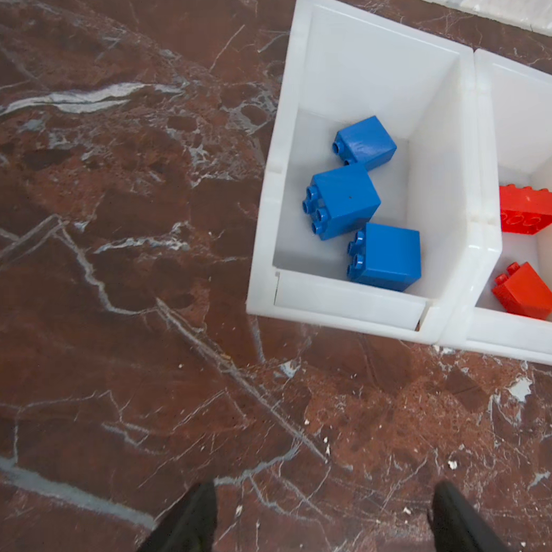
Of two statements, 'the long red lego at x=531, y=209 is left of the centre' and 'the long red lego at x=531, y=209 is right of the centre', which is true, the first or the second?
The second.
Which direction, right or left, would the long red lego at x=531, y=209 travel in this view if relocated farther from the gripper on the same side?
Right.
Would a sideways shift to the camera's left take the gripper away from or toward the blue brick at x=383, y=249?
Away from.
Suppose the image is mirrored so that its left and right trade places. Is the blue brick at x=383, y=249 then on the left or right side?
Left.
